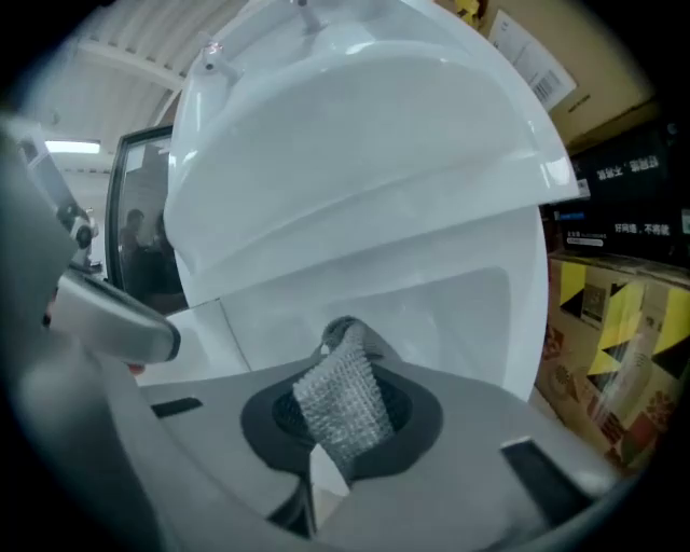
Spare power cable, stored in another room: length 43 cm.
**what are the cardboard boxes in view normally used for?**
packing and shipping goods

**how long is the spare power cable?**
43 cm

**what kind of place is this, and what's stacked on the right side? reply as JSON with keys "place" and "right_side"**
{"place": "indoor room", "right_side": "boxes"}

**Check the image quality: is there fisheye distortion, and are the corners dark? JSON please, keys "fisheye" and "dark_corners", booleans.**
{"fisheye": true, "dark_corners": true}

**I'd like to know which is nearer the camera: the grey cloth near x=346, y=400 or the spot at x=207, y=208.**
Of the grey cloth near x=346, y=400 and the spot at x=207, y=208, nearest the camera position is the grey cloth near x=346, y=400.

